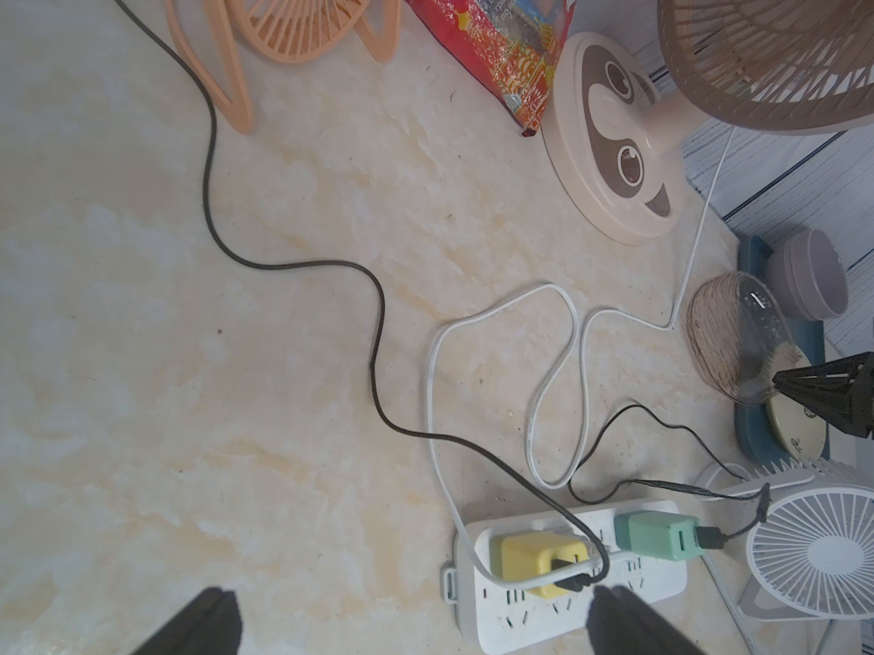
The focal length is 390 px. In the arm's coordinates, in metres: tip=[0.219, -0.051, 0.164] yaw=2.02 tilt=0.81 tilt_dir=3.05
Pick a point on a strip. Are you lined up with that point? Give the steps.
Strip: pixel (529, 628)
Where the gripper would land if lowered vertically: (272, 507)
Offset right in the picture ≈ 0.159 m
Offset up in the picture ≈ -0.077 m
Picture right, in the arm's axes = (cos(yaw), sin(yaw)) = (cos(2.02), sin(2.02)) = (-0.434, 0.901)
Picture up, in the arm's axes = (-sin(yaw), cos(yaw)) = (-0.901, -0.434)
Move = offset right * picture right + offset up * picture up = 0.159 * (-0.434, 0.901) + (-0.077) * (-0.901, -0.434) = (0.000, 0.177) m
Goal = tip + move = (0.219, -0.051) + (0.000, 0.177) = (0.219, 0.126) m
Length of the move = sqrt(0.000^2 + 0.177^2) = 0.177 m
Lined up (within 0.02 m)? 0.177 >= 0.02, so no
